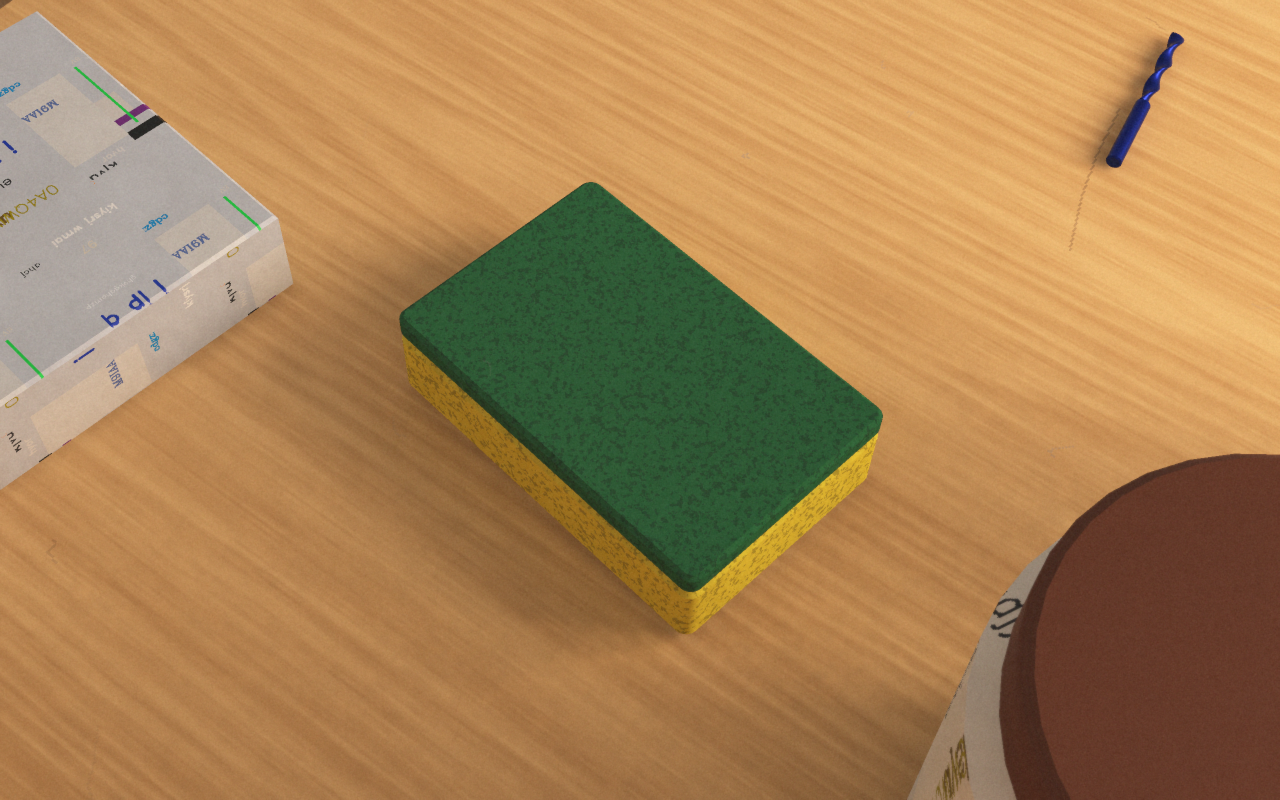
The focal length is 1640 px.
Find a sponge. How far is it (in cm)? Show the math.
Pixel: (640, 402)
Opposite edges: (488, 251), (798, 538)
Size in the image = √((798 − 488)² + (538 − 251)²) = 422 px
Actual size ≈ 9.2 cm
Depth = focal length × actual size ÷ size in the image = 1640 × 9.2 ÷ 422 = 35.8 cm
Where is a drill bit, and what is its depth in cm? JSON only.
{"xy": [1142, 105], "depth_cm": 42.2}
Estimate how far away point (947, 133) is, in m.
0.42
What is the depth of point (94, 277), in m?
0.35
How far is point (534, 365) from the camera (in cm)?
34.4
